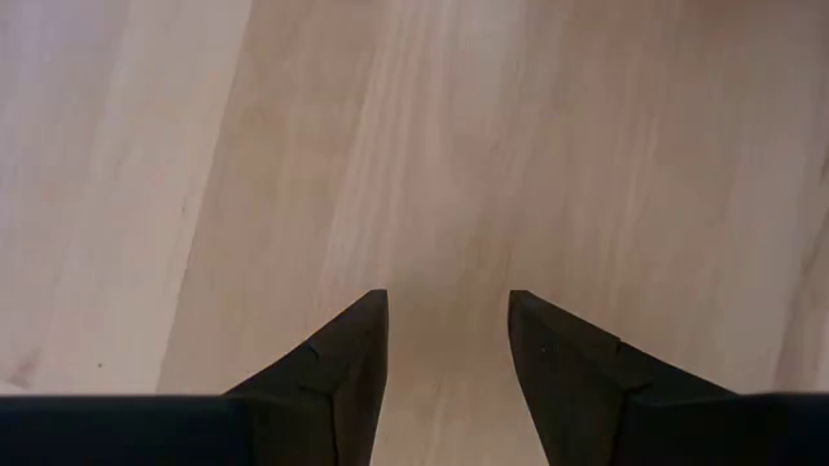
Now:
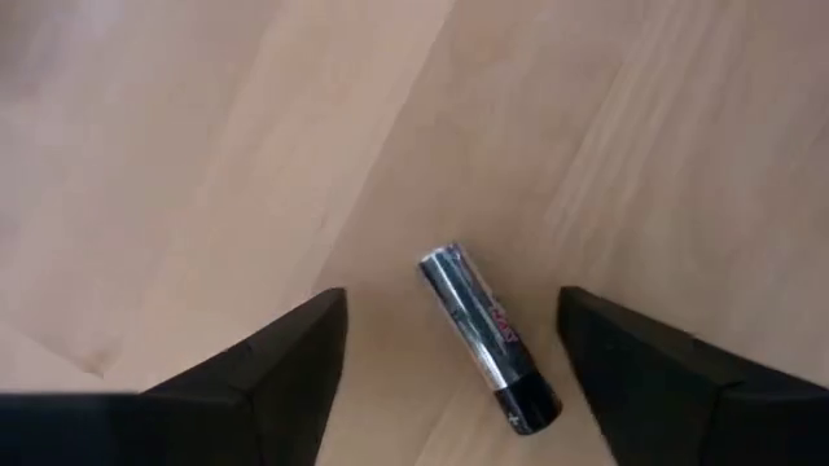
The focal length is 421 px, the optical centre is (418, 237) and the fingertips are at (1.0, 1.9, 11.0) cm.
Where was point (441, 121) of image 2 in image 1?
[256, 109]
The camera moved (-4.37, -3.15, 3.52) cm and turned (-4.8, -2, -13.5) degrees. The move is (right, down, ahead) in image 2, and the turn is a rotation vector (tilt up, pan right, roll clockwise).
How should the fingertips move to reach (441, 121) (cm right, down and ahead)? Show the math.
Match in image 1: (256, 109)
Lens distortion: small
Corrected for the turn = (256, 109) rotated by (4.8, 2, 13.5) degrees = (307, 38)
Shift in x = 307 - 441 = -134 px
Pixels from centre = 307 - 418 = -111 px
Depth = (focal length * move right - pixels from centre * move ahead) / shift = (421 * (-4.37) - (-111) * 3.52) / (-134) = (-1839.77 - (-390.72)) / (-134) = -1449.05 / (-134) = 10.8 cm
Right of the camera = (x - centre x) * depth / focal length = (441 - 418) * 10.8 / 421 = 0.6 cm
Down from the camera = (y - centre y) * depth / focal length = (121 - 237) * 10.8 / 421 = -3.0 cm
Offset = (right, down, depth) - fingertips = (0.6, -3.0, 10.8) - (1.0, 1.9, 11.0) = (-0.4, -4.9, -0.2) cm
Would closing now pinch that exact spot? no
